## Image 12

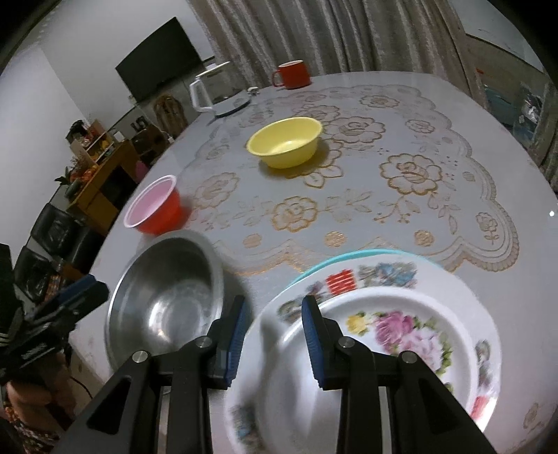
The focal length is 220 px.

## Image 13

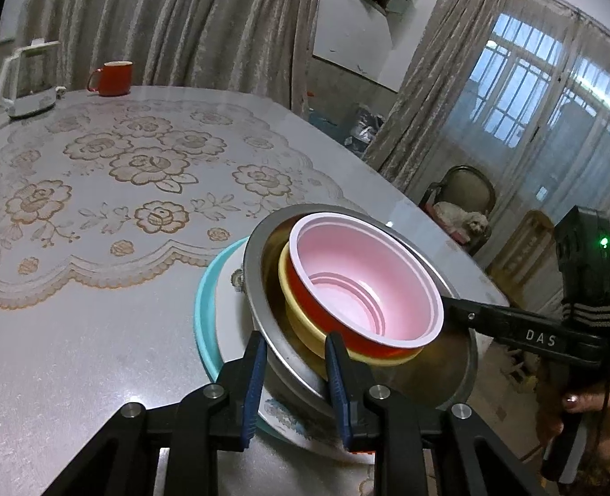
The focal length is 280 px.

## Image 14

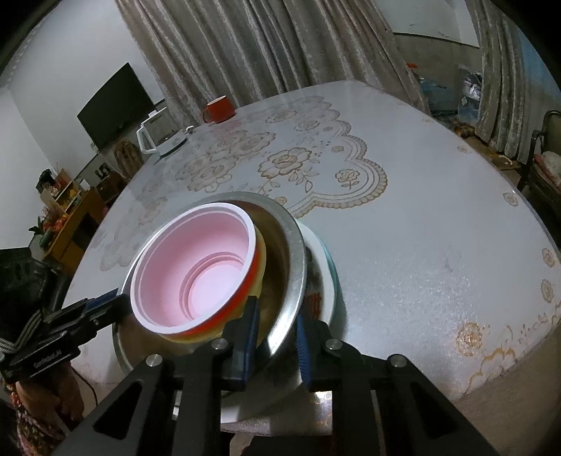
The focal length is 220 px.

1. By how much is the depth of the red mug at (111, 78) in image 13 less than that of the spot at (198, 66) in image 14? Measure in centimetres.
82.7
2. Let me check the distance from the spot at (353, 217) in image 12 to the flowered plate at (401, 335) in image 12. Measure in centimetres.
13.5
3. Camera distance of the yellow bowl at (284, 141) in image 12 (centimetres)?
34.0
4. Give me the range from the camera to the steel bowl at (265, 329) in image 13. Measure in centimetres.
11.5
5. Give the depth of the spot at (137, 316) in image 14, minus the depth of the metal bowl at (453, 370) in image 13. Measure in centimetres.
-2.4
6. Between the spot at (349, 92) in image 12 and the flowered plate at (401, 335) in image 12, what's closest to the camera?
flowered plate at (401, 335) in image 12
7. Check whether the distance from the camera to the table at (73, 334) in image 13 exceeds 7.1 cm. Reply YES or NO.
YES.
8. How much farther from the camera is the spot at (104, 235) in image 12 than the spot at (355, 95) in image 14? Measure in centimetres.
158.6
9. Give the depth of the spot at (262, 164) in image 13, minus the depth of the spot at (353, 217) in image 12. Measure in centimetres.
19.2
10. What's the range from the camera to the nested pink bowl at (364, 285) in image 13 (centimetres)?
19.9
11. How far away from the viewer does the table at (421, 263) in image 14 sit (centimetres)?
15.9
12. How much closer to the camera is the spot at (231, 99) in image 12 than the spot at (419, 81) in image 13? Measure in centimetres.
145.9
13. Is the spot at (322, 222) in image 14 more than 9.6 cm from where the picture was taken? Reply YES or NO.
YES.
